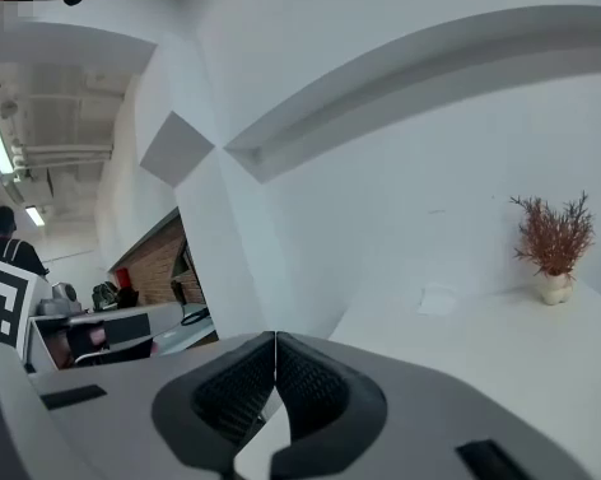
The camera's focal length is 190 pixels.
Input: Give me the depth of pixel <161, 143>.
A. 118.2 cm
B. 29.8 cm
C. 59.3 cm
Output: C.
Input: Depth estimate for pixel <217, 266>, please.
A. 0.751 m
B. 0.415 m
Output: A.
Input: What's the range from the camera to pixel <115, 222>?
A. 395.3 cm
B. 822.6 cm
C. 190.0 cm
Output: C.
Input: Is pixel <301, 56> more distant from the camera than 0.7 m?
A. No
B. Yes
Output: A.
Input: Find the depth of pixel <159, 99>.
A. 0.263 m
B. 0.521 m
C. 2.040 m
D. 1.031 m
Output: B.
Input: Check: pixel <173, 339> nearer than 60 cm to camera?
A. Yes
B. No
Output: B.
